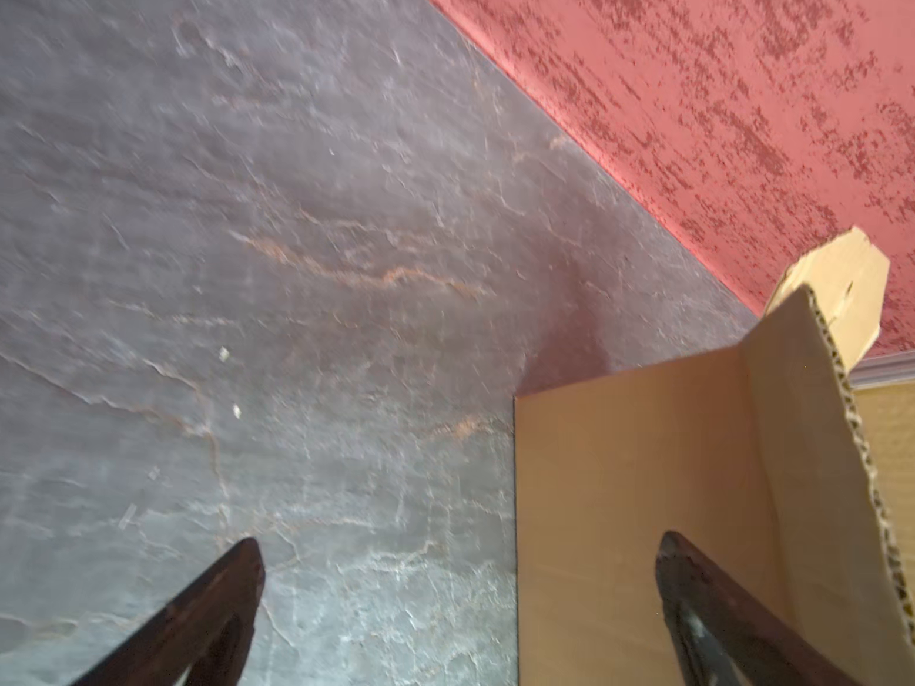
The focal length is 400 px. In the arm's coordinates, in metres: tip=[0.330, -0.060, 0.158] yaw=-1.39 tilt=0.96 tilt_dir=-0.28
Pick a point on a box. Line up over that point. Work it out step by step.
Box: at (854, 501)
Spot straight below the gripper: (303, 523)
Offset right in the picture ≈ 0.110 m
Offset up in the picture ≈ 0.011 m
Picture right, in the arm's axes = (cos(yaw), sin(yaw)) = (cos(-1.39), sin(-1.39)) = (0.180, -0.984)
Picture up, in the arm's axes = (-sin(yaw), cos(yaw)) = (0.984, 0.180)
Move = offset right · picture right + offset up · picture up = 0.110 · (0.180, -0.984) + 0.011 · (0.984, 0.180) = (0.031, -0.106) m
Target = tip + move = (0.330, -0.060) + (0.031, -0.106) = (0.361, -0.166) m
Distance to move = √(0.031² + (-0.106)²) = 0.110 m
Lined up to begin with (within 0.02 m)? 0.110 ≥ 0.02, so no
